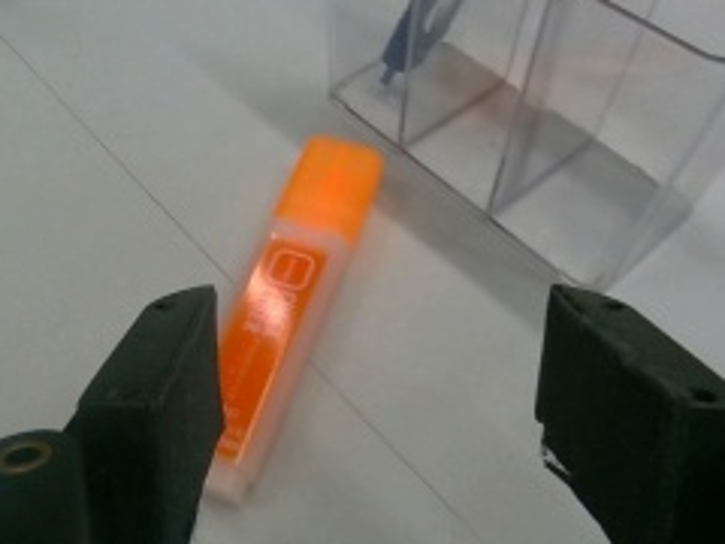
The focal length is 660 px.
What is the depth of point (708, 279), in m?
0.20
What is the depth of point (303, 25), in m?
0.28
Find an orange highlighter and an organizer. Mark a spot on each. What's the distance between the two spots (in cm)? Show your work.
Orange highlighter: pixel (324, 200), depth ≈ 19.9 cm
Organizer: pixel (560, 64), depth ≈ 15.8 cm
Gap in the image plane ≈ 6.3 cm
Depth gap = 19.9 − 15.8 = 4.1 cm
Total distance = √(gap in the image plane² + depth gap²) = √(6.3² + 4.1²) = 7.5 cm
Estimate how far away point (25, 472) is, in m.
0.06
